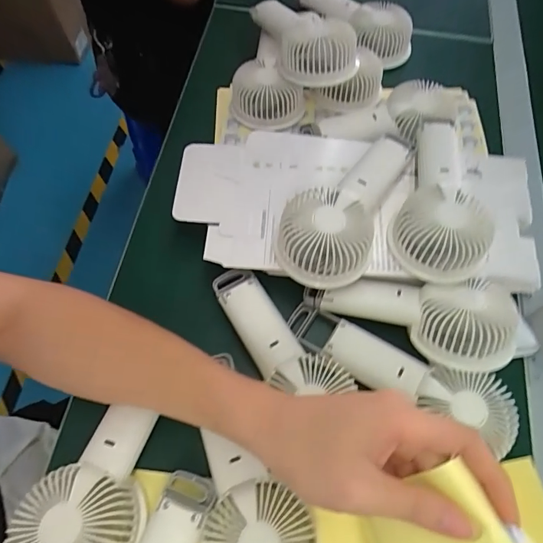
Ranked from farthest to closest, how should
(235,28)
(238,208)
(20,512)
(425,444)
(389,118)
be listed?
(235,28) → (389,118) → (238,208) → (20,512) → (425,444)

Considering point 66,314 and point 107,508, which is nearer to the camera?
point 107,508

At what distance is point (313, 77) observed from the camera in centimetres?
44.2

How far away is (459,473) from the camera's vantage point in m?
0.223

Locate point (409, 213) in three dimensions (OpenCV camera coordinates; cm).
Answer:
(12.2, -5.1, 36.1)

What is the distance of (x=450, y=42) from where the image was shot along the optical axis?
554 millimetres

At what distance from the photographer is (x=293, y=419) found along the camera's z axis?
24.2cm

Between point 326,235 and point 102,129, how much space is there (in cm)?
139.3

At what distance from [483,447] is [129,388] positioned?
9.04 inches

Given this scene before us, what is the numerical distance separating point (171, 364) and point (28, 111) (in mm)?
1578

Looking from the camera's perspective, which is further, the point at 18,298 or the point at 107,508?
the point at 18,298

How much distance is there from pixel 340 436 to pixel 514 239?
0.947 ft

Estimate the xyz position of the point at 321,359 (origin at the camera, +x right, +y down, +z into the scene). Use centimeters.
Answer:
(4.4, 7.6, 35.7)

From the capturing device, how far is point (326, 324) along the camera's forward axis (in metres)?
0.398

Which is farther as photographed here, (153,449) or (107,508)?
(153,449)

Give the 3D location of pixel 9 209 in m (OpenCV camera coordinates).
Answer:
(-0.905, -0.214, 1.480)

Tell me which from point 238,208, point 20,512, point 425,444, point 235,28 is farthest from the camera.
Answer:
point 235,28

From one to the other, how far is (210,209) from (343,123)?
0.184 m

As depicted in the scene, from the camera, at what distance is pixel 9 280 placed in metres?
0.339

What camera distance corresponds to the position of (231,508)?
30.0 centimetres

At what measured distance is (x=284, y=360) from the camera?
0.351 meters

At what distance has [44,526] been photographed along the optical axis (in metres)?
0.289

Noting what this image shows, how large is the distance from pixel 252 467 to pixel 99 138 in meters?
1.472
